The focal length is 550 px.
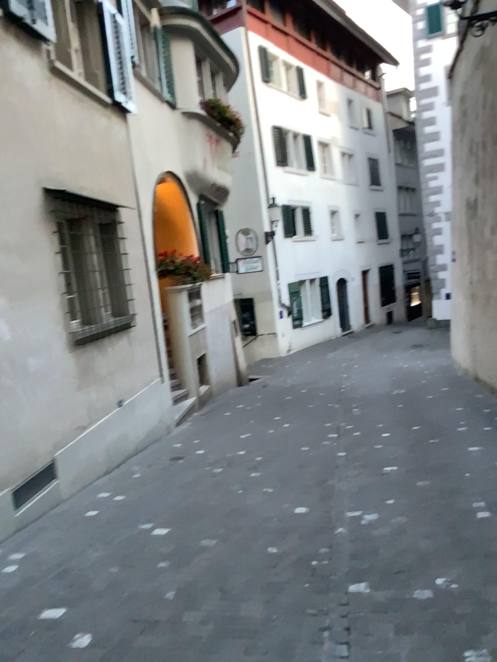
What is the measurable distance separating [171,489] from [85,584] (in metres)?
1.80

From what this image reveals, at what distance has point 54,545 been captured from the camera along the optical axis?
373 centimetres

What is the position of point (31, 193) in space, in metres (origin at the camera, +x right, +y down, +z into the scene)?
(-1.85, -1.11, 4.69)

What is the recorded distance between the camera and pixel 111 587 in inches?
120

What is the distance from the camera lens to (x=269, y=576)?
3.09 m

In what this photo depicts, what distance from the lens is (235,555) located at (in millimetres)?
3387

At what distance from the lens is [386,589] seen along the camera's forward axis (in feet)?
9.24

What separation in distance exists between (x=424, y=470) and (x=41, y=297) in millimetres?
3664

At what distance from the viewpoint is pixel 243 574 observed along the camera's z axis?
313cm

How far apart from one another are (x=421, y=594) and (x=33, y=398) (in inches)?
130

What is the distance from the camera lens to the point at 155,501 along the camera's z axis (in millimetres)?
4551

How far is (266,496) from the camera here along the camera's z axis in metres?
4.55

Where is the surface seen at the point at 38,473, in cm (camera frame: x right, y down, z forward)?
(-175, 126, 459)

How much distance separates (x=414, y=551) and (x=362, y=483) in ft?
4.69

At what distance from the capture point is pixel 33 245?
4723 mm

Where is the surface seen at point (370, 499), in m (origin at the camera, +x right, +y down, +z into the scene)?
(0.95, 1.36, 4.25)
